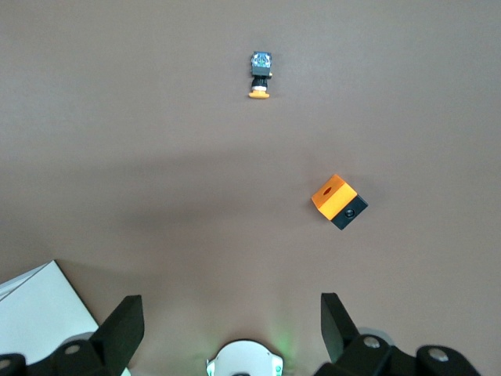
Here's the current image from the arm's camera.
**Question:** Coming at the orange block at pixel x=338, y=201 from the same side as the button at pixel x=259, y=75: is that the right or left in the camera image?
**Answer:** Left.

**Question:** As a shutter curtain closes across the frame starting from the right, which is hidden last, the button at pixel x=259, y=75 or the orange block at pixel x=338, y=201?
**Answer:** The button.

